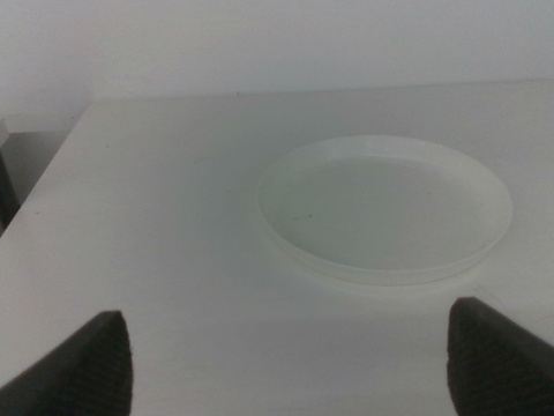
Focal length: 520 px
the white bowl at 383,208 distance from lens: 406 millimeters.
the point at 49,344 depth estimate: 307 millimeters.
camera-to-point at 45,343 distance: 307 millimeters.
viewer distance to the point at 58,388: 84 millimeters.
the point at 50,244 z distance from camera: 391 millimeters.
